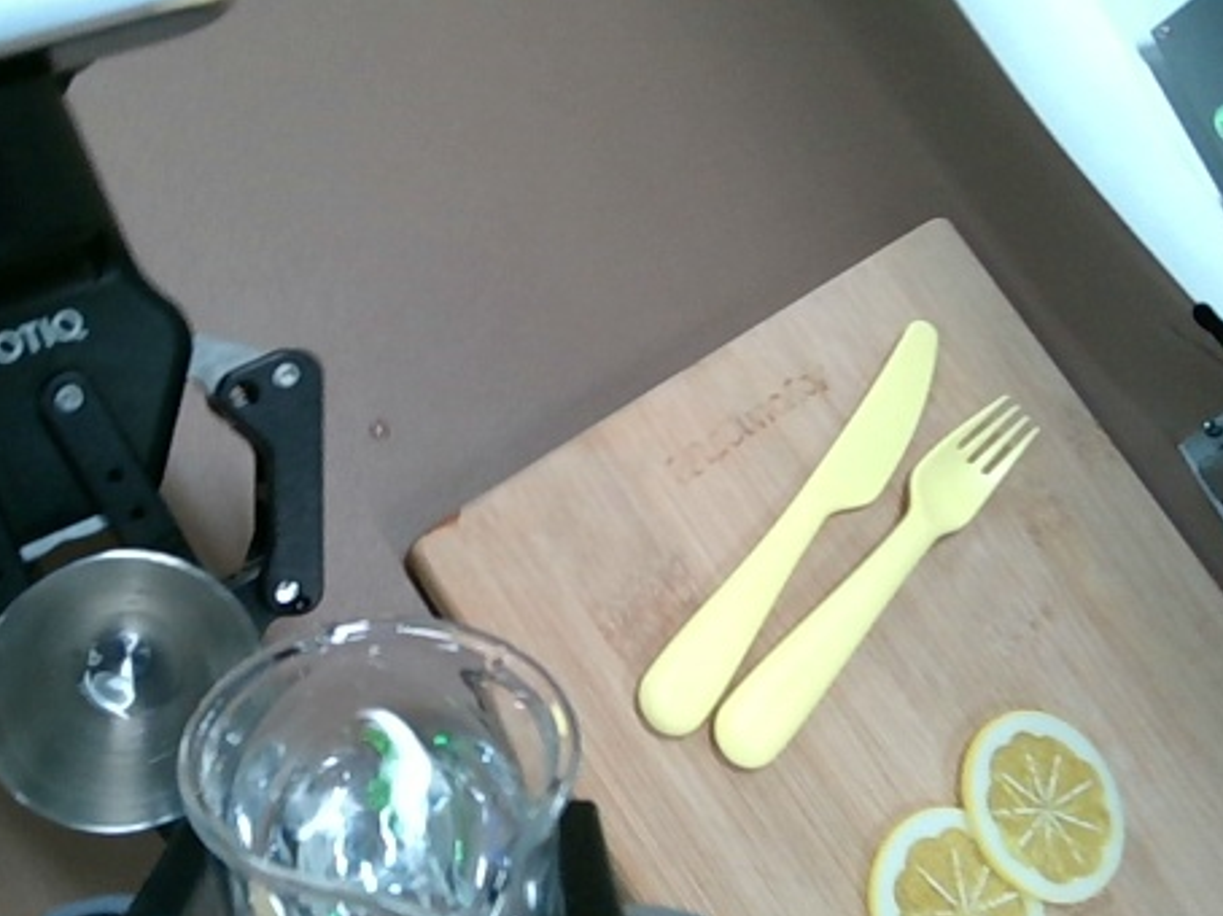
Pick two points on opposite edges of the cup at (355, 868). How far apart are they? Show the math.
True size: about 4.4 cm
Opposite edges: (219, 868), (556, 868)
Size in pixels = 556 - 219 = 337 px
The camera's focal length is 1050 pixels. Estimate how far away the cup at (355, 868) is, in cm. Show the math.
Depth = focal length * true size / size in pixels = 1050 * 4.4 / 337 = 13.7 cm
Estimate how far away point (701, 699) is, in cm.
30.9
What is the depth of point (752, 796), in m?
0.311
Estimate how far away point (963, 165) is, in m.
0.414
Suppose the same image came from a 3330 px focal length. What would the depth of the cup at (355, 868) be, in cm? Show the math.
Depth = focal length * true size / size in pixels = 3330 * 4.4 / 337 = 43.5 cm
